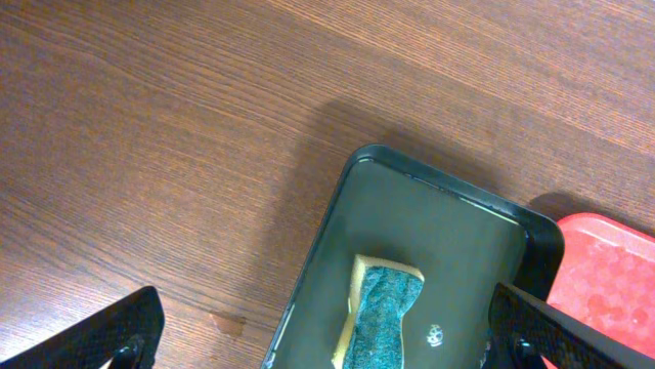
Based on this photo, what's the distance between the surface at column 344, row 343 and the surface at column 203, row 193? Answer in cm.

17.2

Can you estimate how far the surface at column 126, row 255 is from the surface at column 301, row 219? Answer in cm.

15.1

What distance separates the surface at column 301, row 219 from the camera? Answer in cm.

29.1

Measure how far the surface at column 390, row 151 and the surface at column 294, row 191 are from each other. Answer in cm.

9.0

Compute the depth of the surface at column 344, row 343 in camera coordinates. Answer in cm.

26.8

Give me the range from the camera to the surface at column 126, row 255. Answer in cm.

28.0

Need depth of the surface at column 294, row 191 from the camera. Answer in cm.

29.2

What's the z-distance of the surface at column 481, row 137 from the camera? Answer in cm.

30.6

